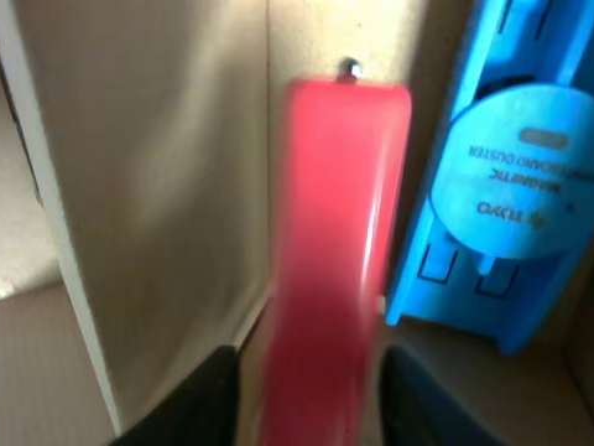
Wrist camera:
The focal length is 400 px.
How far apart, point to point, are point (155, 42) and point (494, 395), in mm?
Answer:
155 millimeters
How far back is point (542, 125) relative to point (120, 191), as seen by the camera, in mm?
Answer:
27 millimeters
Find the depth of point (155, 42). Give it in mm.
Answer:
84 millimeters
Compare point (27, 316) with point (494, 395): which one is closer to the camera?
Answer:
point (494, 395)
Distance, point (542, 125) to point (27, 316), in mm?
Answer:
209 millimeters
